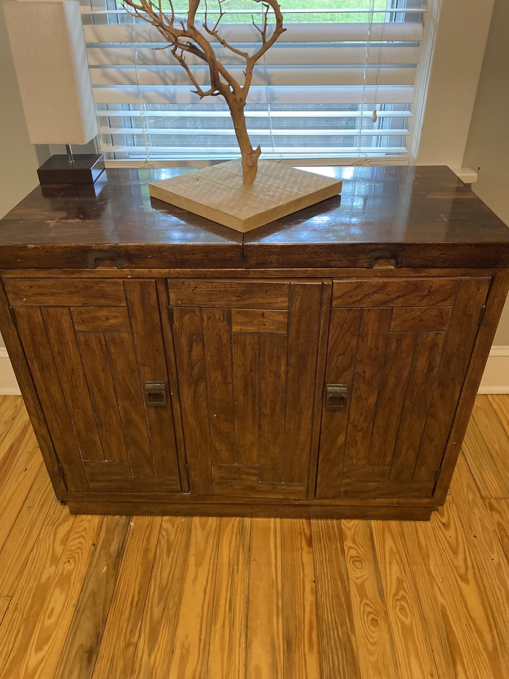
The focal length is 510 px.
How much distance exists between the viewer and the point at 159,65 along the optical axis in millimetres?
1421

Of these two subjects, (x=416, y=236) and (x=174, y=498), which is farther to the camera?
(x=174, y=498)

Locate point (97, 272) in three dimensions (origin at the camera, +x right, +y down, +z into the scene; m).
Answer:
(-0.33, -0.14, 1.07)

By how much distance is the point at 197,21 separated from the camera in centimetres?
138

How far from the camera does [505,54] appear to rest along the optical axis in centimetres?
136

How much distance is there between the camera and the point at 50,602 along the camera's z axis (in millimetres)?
1288

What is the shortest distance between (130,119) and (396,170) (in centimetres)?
81

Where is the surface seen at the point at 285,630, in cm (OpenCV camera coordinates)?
(8, 70, 123)

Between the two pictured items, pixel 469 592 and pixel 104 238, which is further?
pixel 469 592

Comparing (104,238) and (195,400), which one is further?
(195,400)

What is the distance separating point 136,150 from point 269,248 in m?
0.76

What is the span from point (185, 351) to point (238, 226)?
1.01 ft

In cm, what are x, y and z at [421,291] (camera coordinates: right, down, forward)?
(35, -10, 108)

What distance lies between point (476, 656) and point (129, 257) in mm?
1187

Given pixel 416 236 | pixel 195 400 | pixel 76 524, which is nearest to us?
pixel 416 236

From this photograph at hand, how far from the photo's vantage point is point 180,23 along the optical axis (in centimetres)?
126

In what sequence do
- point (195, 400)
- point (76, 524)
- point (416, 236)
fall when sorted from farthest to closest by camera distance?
point (76, 524), point (195, 400), point (416, 236)

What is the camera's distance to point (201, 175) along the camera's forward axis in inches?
50.1

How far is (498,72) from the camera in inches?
54.6

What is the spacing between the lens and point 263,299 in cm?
109

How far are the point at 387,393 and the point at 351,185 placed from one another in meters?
0.53

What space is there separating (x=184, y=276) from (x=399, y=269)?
44cm

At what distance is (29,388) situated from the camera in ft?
4.08
